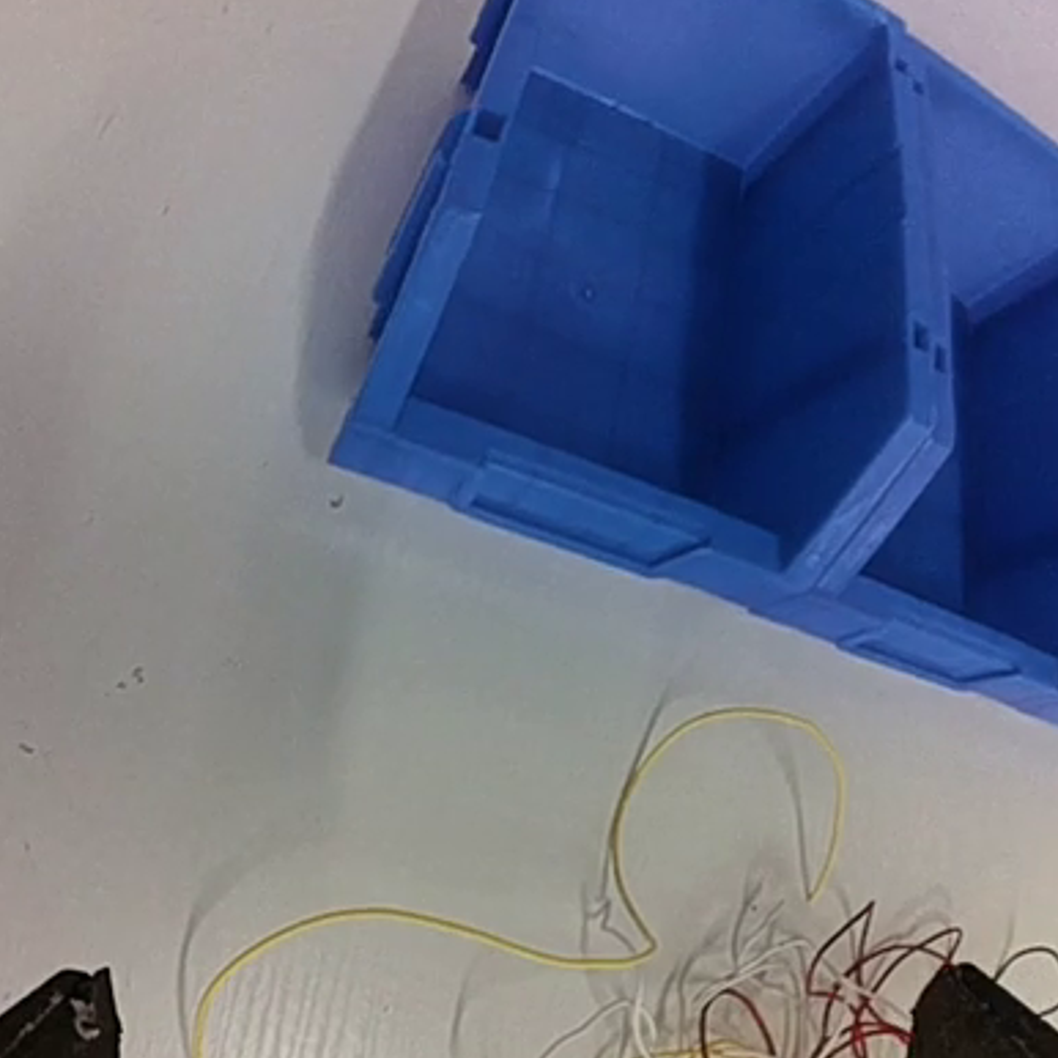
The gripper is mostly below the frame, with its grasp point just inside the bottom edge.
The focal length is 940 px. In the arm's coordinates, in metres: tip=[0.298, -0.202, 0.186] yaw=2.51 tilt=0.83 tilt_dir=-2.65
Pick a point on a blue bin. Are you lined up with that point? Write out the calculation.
Blue bin: pixel (661, 357)
Where the gripper would land if lowered vertically: (242, 904)
Error right in the picture ≈ 0.144 m
Error up in the picture ≈ 0.203 m
Picture right, in the arm's axes = (cos(yaw), sin(yaw)) = (cos(2.51), sin(2.51)) = (-0.807, 0.590)
Picture up, in the arm's axes = (-sin(yaw), cos(yaw)) = (-0.590, -0.807)
Move = error right × picture right + error up × picture up = 0.144 × (-0.807, 0.590) + 0.203 × (-0.590, -0.807) = (-0.236, -0.079) m
New position = tip + move = (0.298, -0.202) + (-0.236, -0.079) = (0.062, -0.281) m
Distance to move = √((-0.236)² + (-0.079)²) = 0.249 m
Lined up (within 0.02 m)? 0.249 ≥ 0.02, so no
